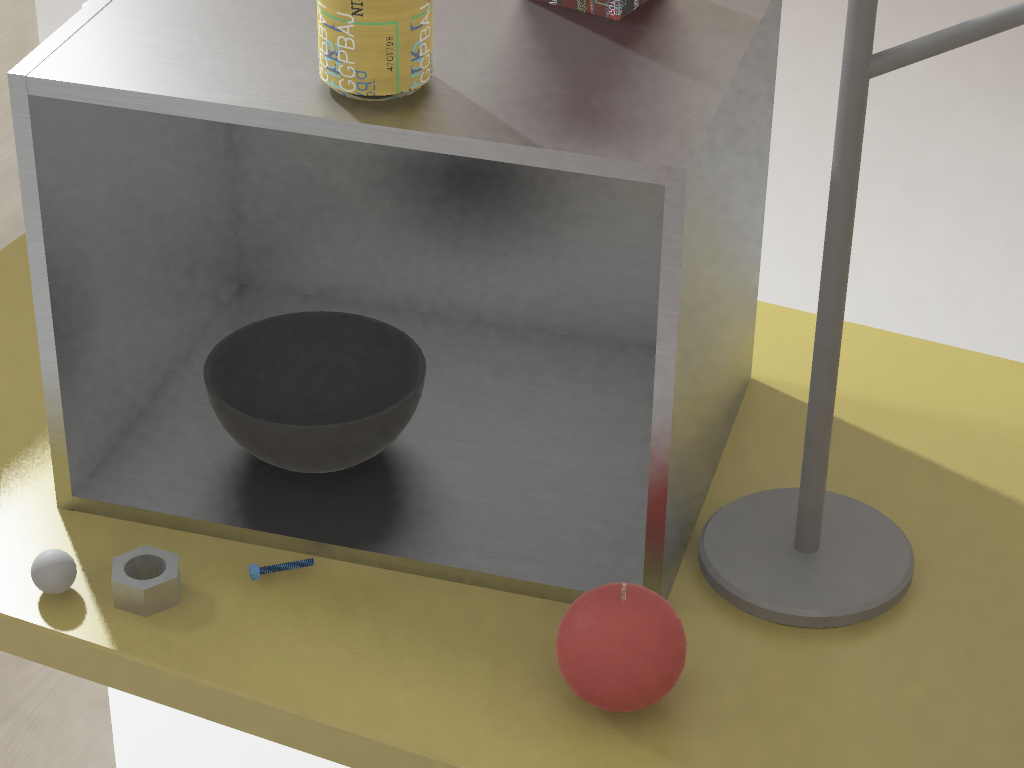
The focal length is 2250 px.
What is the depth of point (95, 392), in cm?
141.5
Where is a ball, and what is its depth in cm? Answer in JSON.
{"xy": [53, 571], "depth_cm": 132.3}
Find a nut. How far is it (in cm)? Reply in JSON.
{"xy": [146, 581], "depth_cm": 131.8}
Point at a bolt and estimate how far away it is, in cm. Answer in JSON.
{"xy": [278, 567], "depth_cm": 135.5}
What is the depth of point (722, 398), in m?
1.43
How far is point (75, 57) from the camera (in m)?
1.28
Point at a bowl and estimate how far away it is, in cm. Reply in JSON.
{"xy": [315, 388], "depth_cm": 149.0}
